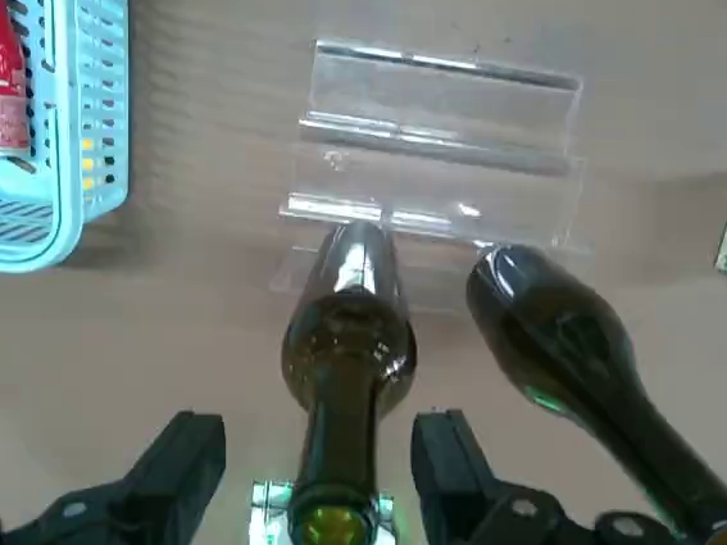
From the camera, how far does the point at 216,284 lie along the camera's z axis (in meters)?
0.62

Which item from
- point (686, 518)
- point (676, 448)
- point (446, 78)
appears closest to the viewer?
point (686, 518)

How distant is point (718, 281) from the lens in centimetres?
61.3

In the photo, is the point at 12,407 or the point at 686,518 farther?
the point at 12,407

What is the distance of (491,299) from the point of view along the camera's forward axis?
0.38 meters

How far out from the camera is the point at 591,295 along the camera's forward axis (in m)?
0.33

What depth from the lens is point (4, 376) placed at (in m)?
0.66

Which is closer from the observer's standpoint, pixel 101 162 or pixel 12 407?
pixel 101 162

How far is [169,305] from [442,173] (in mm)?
377

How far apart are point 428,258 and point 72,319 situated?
46.5 centimetres

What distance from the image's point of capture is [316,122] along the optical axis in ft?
1.86

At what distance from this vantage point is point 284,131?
56.9 centimetres

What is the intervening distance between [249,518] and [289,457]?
4.87 inches

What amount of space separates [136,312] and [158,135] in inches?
8.88

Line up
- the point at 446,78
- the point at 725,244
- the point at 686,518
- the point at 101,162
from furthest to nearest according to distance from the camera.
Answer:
1. the point at 725,244
2. the point at 446,78
3. the point at 101,162
4. the point at 686,518

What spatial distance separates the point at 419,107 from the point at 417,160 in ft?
0.20

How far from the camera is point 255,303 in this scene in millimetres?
625

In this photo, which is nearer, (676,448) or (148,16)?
(676,448)

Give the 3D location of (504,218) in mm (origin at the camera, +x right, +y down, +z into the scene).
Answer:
(168, -64, 594)

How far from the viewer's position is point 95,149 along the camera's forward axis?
1.601ft

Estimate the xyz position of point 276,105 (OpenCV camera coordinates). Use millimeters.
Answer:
(-100, -190, 561)

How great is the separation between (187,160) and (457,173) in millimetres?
317

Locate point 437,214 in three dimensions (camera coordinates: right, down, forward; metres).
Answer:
(0.088, -0.069, 0.594)
